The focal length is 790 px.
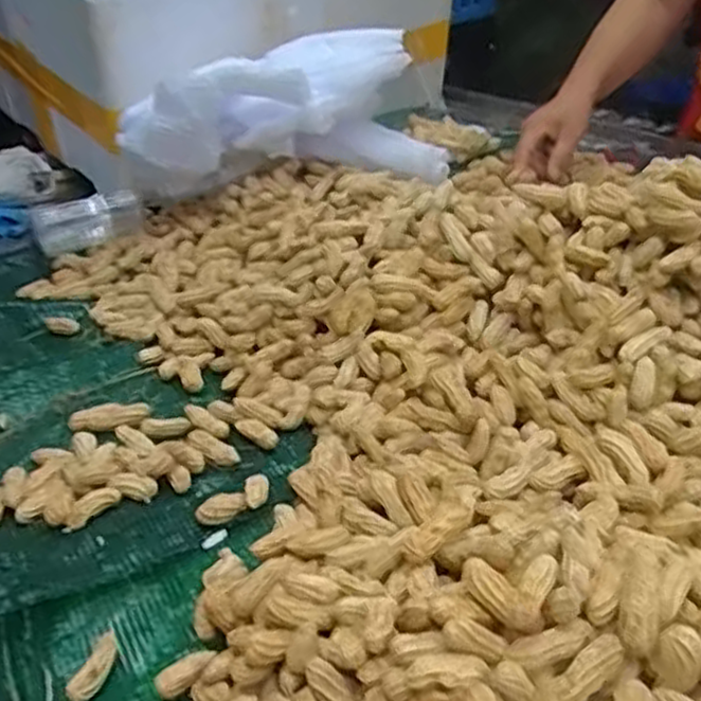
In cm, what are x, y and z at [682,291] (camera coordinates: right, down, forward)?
(26.5, -4.8, 62.5)

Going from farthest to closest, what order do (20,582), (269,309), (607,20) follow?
1. (607,20)
2. (269,309)
3. (20,582)

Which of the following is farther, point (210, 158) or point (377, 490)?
point (210, 158)

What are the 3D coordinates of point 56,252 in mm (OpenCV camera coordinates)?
(-337, -113, 901)

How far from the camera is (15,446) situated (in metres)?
0.646

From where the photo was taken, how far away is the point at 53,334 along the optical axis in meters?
0.802

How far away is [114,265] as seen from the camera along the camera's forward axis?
0.880 meters

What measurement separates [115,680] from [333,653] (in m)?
0.135

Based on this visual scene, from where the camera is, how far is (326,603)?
44.0 cm

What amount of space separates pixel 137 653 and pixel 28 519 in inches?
5.84

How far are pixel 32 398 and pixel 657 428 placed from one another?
517mm

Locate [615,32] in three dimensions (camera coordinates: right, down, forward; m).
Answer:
(0.369, -0.443, 1.065)

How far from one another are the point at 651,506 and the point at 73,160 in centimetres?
95.5

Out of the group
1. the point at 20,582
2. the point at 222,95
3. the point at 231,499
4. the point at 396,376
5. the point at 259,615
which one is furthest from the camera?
the point at 222,95

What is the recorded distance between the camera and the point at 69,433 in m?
0.654

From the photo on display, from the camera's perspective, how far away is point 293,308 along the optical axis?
711 mm

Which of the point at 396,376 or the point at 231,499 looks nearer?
the point at 231,499

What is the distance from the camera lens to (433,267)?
0.695 meters

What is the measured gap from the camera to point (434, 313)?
2.225 ft

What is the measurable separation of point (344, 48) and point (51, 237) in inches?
16.13

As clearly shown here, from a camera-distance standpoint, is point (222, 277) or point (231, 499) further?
point (222, 277)

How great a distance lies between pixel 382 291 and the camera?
674 millimetres

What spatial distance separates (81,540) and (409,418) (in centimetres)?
24.7
